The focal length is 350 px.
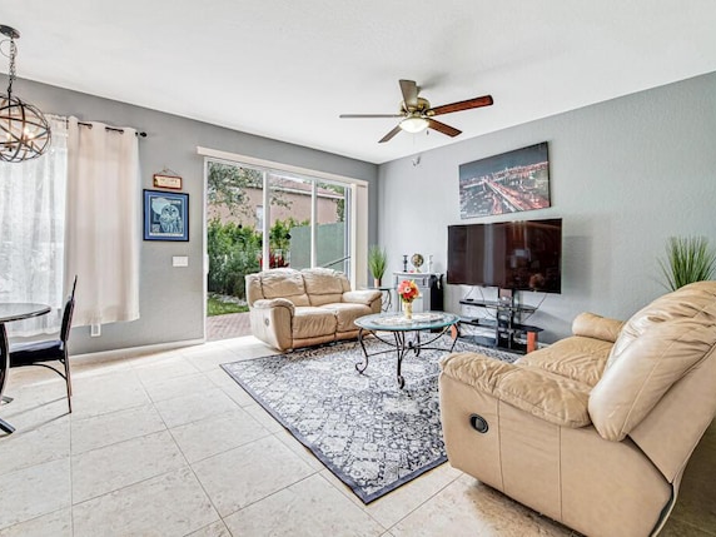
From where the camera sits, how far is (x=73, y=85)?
127 inches

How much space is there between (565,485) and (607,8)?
9.15ft

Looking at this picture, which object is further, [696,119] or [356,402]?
[696,119]

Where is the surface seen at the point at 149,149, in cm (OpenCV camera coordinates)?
(-234, -133, 378)

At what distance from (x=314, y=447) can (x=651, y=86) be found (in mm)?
4272

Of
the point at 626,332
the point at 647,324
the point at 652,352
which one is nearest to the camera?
the point at 652,352

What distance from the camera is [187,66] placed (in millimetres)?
2922

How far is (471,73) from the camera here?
306 centimetres

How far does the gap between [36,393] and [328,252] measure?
153 inches

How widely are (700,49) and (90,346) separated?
19.5ft

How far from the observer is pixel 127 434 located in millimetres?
2062

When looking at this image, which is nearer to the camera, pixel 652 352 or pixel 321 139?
pixel 652 352

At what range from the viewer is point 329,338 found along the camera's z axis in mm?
4000

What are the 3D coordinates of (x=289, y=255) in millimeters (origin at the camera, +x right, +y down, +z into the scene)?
(-1035, -187, 5149)

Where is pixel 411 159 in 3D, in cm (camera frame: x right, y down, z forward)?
(84, -174, 558)

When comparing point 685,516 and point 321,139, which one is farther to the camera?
point 321,139

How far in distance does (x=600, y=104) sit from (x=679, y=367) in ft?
11.8

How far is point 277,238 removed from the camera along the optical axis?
4.96m

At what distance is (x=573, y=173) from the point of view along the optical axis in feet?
12.7

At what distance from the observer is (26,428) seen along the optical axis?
6.85ft

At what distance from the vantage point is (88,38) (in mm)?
2493

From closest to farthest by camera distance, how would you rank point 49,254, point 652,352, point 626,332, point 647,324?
point 652,352
point 647,324
point 626,332
point 49,254

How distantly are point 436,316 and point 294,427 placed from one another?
1.76 metres
